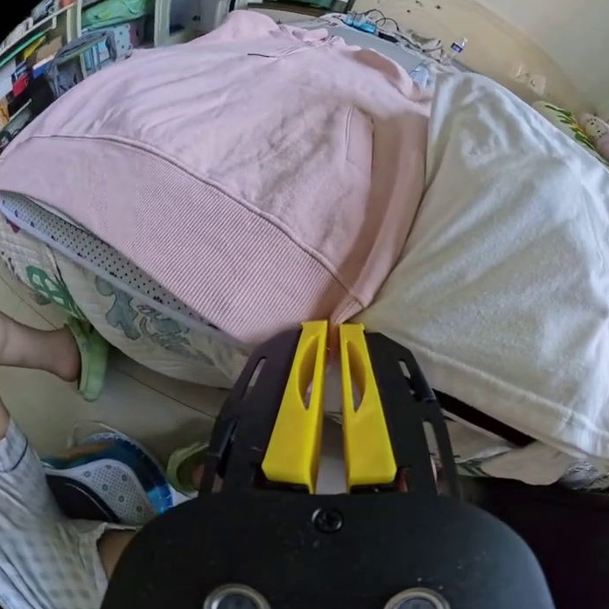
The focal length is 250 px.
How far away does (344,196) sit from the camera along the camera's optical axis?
0.798 feet

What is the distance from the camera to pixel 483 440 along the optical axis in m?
0.208

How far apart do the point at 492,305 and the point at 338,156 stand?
0.743 ft

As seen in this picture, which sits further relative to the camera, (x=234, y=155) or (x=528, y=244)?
(x=234, y=155)

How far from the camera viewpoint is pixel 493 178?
0.614 ft

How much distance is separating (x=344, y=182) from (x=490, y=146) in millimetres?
188

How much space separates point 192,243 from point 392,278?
175 millimetres

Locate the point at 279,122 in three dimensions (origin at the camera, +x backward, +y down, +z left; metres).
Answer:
(-0.289, -0.242, 0.040)

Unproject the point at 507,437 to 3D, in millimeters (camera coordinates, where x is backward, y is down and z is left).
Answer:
(-174, 133, -206)

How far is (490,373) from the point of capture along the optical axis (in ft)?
0.525

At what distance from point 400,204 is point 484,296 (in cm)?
12.8

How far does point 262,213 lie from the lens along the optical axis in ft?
0.713

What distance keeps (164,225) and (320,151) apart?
0.601 feet

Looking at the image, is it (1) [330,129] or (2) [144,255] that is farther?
(1) [330,129]

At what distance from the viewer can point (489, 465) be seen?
19.2 cm

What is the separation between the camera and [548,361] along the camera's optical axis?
0.139m

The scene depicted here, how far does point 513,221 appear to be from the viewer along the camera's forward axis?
0.170 meters

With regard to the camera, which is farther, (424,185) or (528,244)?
(424,185)

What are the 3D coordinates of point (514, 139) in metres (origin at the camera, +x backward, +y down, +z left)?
(-0.204, -0.221, -0.252)

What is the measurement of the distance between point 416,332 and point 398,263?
6.9cm

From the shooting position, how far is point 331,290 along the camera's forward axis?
0.220 m
